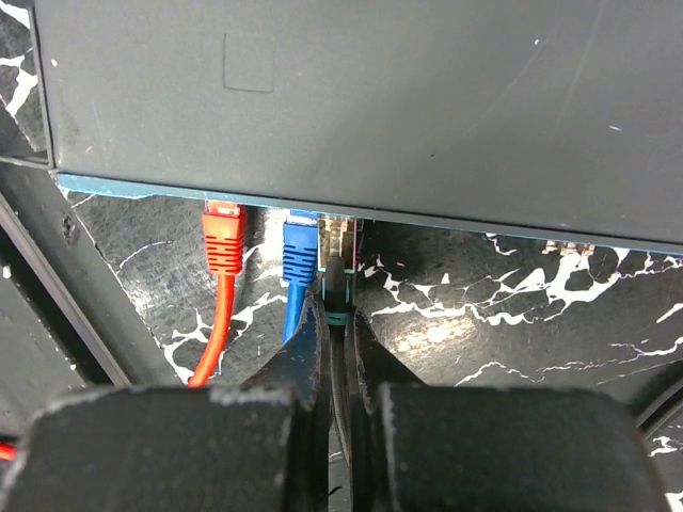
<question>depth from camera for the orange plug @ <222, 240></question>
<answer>approx. 14.4 cm</answer>
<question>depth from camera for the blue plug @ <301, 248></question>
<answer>approx. 14.2 cm</answer>
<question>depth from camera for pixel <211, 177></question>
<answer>approx. 11.3 cm</answer>
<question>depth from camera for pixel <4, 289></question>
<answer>approx. 18.0 cm</answer>
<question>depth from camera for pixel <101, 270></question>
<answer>approx. 19.4 cm</answer>
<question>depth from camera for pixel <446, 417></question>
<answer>approx. 3.3 cm</answer>
